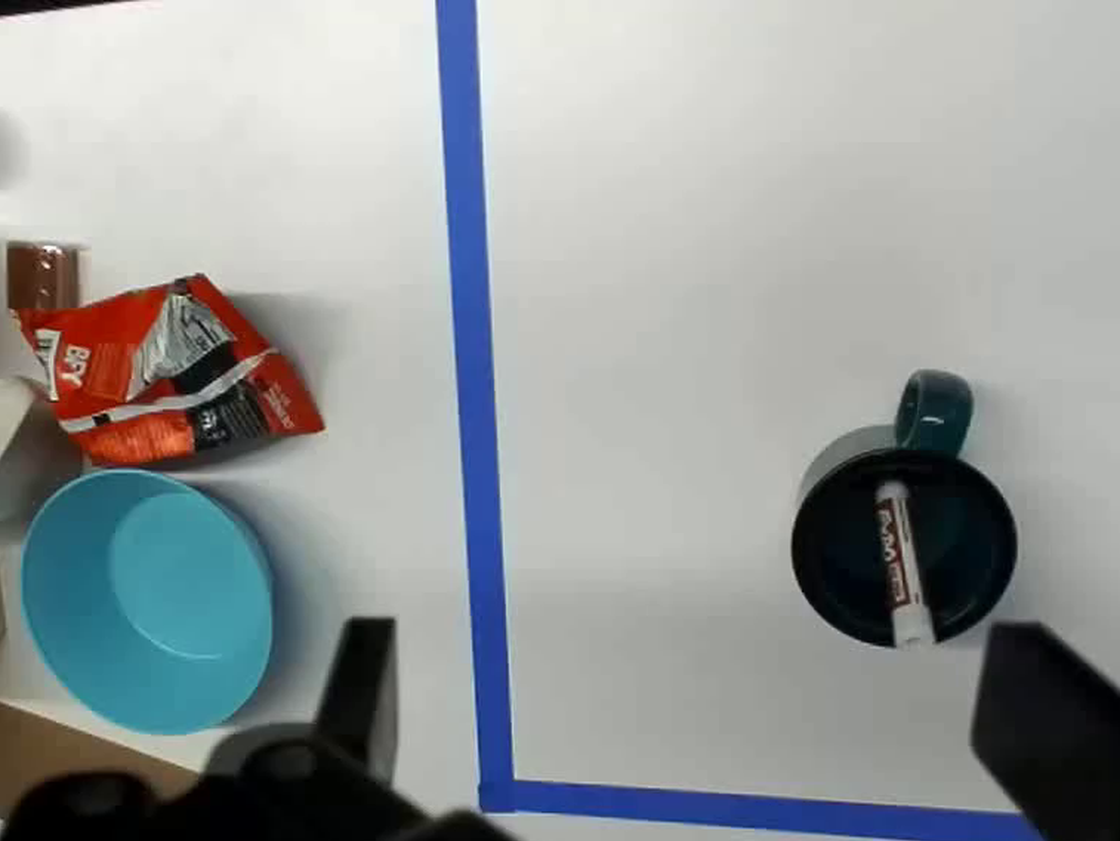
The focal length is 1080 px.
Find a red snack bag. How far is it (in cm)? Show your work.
Location: (170, 379)
Edges: (49, 394), (274, 349)
Size in pixels = sqrt((274 - 49)^2 + (394 - 349)^2) = 229 px
Physical size: about 14.5 cm
Depth = focal length * physical size / size in pixels = 1080 * 14.5 / 229 = 68.4 cm
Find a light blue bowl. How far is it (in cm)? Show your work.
Location: (145, 560)
Edges: (22, 601), (271, 601)
Size in pixels = 271 - 22 = 249 px
Physical size: about 16.5 cm
Depth = focal length * physical size / size in pixels = 1080 * 16.5 / 249 = 71.6 cm
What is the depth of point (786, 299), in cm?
59.8
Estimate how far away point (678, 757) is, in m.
0.69
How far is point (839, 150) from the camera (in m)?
0.57
